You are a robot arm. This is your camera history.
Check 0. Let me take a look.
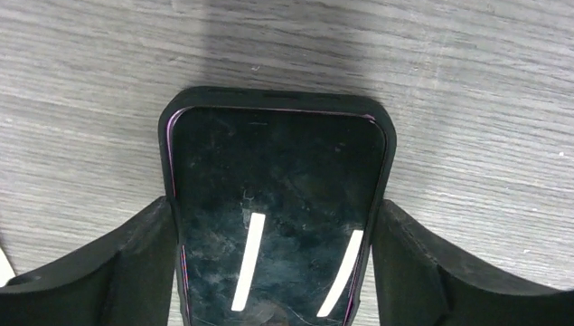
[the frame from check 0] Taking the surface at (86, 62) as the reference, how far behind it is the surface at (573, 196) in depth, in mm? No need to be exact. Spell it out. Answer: Thirty-two millimetres
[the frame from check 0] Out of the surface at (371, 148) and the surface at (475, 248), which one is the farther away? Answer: The surface at (475, 248)
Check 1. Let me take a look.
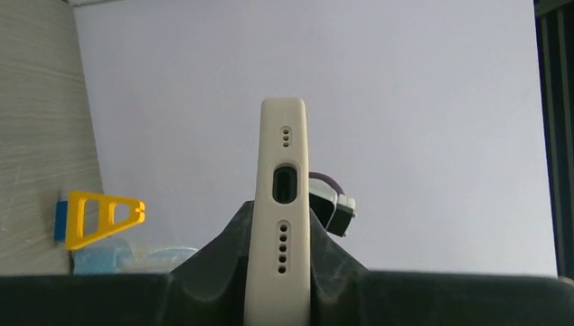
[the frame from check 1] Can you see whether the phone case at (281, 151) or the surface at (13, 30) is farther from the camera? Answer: The surface at (13, 30)
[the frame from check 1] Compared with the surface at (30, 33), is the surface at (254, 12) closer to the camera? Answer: No
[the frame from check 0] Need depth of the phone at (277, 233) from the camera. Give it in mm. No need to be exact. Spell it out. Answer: One hundred thirty-nine millimetres
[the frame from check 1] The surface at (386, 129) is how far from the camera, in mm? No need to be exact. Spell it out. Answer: Eight hundred seventeen millimetres
